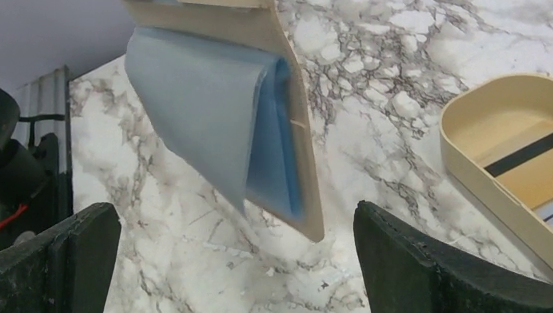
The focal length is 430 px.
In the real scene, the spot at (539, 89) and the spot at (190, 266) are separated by 33 cm, point to point.
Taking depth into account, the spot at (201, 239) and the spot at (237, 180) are 27 cm apart.
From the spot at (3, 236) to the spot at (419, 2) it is 57 cm.
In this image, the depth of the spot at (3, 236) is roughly 47 cm.
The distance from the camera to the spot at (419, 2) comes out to 55 cm.
